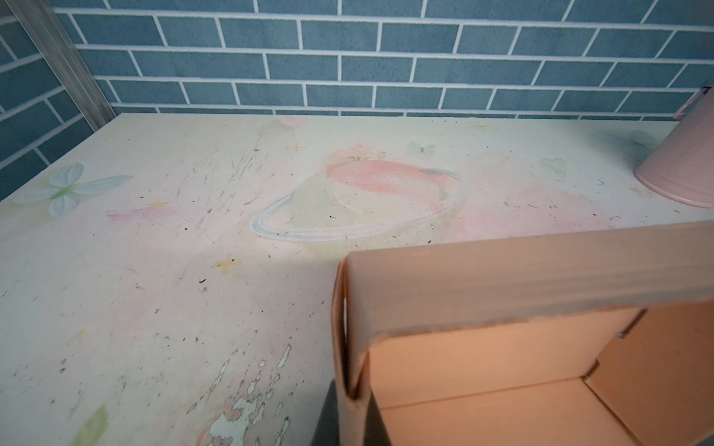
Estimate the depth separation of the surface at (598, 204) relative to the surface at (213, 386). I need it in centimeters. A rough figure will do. From the camera, the surface at (598, 204) is more distant than the surface at (213, 386) by 14 cm.
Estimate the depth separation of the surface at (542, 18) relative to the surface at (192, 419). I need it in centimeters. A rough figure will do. From the camera, the surface at (542, 18) is more distant than the surface at (192, 419) by 23 cm.
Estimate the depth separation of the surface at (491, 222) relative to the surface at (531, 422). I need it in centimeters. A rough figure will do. From the camera, the surface at (491, 222) is more distant than the surface at (531, 422) by 15 cm.
